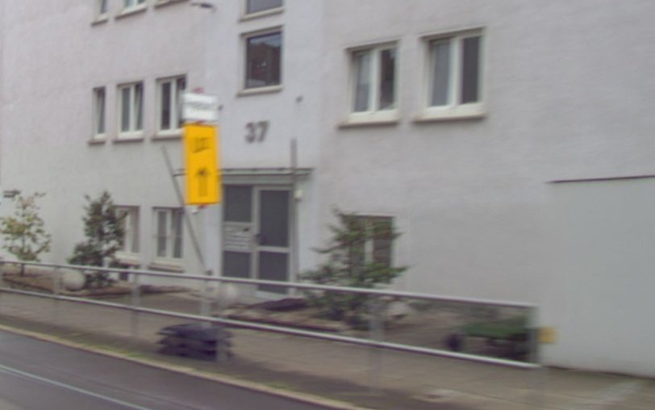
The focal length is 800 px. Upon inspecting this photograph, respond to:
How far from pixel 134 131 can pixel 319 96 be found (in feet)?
17.7

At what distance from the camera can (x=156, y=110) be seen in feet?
56.2

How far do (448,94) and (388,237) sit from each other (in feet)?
7.85

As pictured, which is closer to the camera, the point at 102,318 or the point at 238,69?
the point at 102,318

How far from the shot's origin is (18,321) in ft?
35.9

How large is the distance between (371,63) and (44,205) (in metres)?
10.0

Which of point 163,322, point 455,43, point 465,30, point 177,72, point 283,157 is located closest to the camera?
point 163,322

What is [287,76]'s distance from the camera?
48.1 ft

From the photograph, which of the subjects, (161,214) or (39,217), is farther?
(39,217)

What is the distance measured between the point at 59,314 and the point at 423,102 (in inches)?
252

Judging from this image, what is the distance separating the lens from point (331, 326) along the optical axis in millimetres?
10346

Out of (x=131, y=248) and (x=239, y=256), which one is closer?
(x=239, y=256)

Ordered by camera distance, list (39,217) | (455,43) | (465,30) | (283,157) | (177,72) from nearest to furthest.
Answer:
(465,30) → (455,43) → (283,157) → (177,72) → (39,217)

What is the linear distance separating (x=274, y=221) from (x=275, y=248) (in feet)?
1.57

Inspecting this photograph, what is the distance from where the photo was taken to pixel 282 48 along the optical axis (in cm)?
1476

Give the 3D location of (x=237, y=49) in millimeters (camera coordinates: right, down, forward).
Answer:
(-1712, -2906, 15496)

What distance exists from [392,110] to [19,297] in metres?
7.38

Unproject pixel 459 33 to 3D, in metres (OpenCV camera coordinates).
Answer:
(1.88, -2.47, 12.69)

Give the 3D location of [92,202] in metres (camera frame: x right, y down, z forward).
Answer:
(-4.75, -0.06, 15.88)

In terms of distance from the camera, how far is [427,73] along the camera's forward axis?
42.9 ft

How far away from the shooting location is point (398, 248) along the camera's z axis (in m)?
13.2

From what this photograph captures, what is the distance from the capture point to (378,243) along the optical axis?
13.6 metres

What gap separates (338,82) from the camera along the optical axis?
45.8ft
